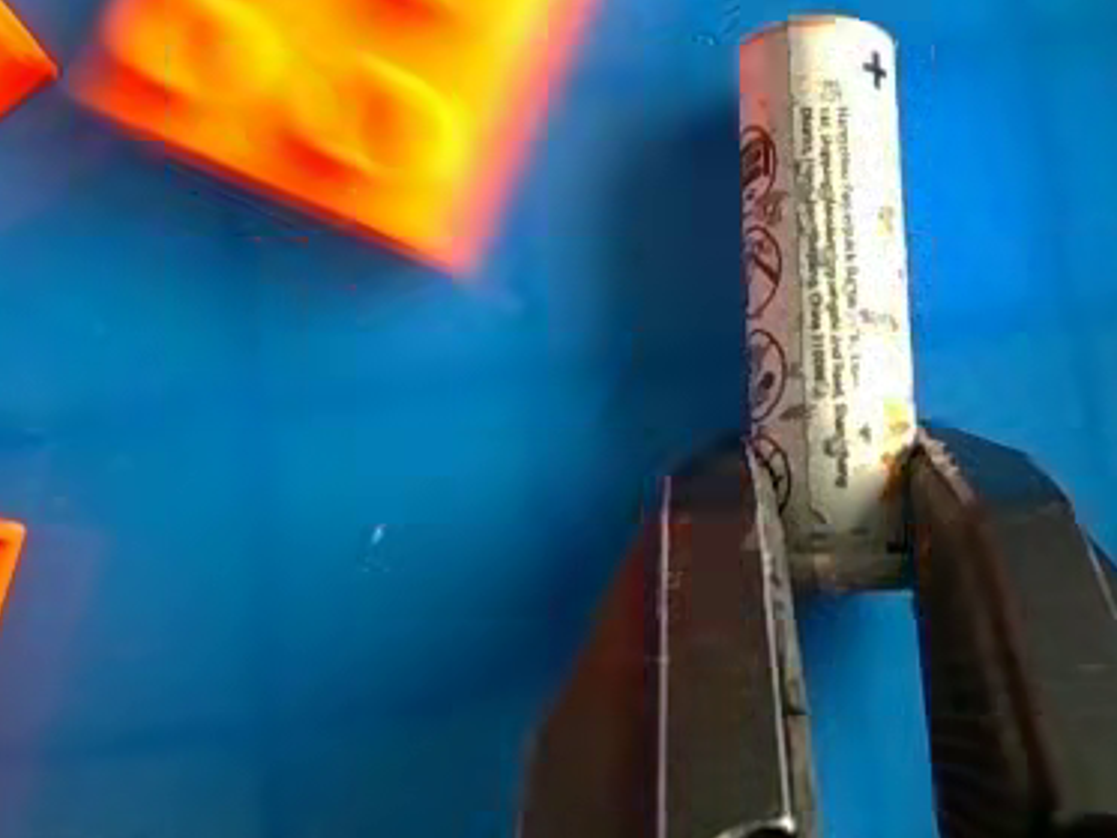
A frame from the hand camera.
How far does the camera sit from the silver-grey battery @ (825,336) (millimeters)?
=> 94
What would a ruler say the silver-grey battery @ (825,336) is, lengthwise (millimeters)?
=> 46
Could you tell me the width of the silver-grey battery @ (825,336) (millimeters)?
=> 13
